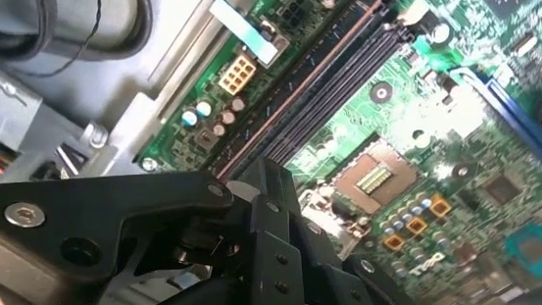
Operator: Before I do anything, I need to know how wide the open processor socket at (371, 176) is. Use m. Just the number.
Robot: 0.039
Operator: Camera distance of the open processor socket at (371, 176) (m)? Just the number.
Robot: 0.237
